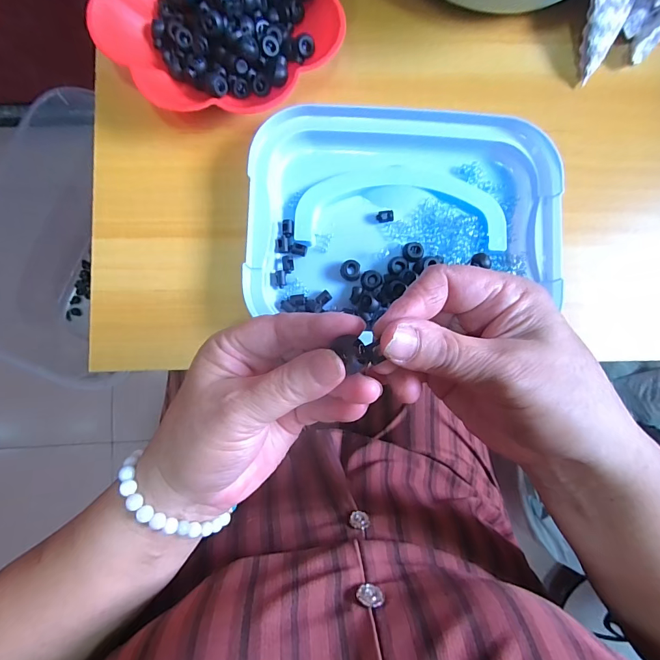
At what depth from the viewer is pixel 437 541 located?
0.871 feet

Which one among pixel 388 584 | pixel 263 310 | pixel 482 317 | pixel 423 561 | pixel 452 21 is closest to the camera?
pixel 482 317

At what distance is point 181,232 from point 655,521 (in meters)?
0.376

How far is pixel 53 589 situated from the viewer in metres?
0.193

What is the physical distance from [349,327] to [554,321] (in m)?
0.091

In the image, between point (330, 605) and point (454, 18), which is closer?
point (330, 605)

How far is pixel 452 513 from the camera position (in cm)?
30.0

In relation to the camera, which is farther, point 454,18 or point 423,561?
point 454,18

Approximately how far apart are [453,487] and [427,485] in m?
0.028

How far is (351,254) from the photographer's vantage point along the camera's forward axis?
1.085 ft

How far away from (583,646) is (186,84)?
481 mm

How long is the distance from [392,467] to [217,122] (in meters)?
0.370

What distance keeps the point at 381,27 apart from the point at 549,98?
0.589ft

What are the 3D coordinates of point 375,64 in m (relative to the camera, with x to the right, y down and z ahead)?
(0.044, -0.255, 0.356)

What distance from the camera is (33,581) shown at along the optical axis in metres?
0.197

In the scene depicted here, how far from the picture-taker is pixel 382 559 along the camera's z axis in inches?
9.00

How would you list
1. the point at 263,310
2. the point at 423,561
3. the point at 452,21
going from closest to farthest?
the point at 423,561 → the point at 263,310 → the point at 452,21

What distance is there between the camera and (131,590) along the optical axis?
0.204 metres

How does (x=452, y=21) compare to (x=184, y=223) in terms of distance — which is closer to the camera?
(x=184, y=223)

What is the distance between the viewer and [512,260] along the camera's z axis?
0.328 m

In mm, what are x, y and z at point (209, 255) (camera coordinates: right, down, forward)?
(-108, -67, 332)

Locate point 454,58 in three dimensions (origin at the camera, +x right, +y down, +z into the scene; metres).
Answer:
(0.122, -0.266, 0.364)

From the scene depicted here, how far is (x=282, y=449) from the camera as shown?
22.0cm
